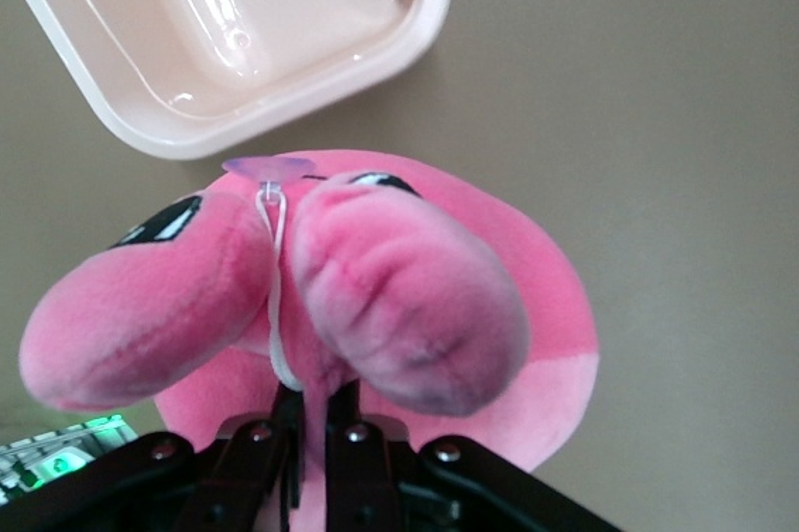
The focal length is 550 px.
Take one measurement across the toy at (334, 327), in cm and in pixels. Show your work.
Actual span ≈ 14.0 cm
Edges: (127, 234), (569, 434)
Span in the image = √((569 - 127)² + (434 - 234)²) = 485 px
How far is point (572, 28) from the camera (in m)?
0.426
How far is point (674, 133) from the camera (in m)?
0.445
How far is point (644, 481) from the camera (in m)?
0.580
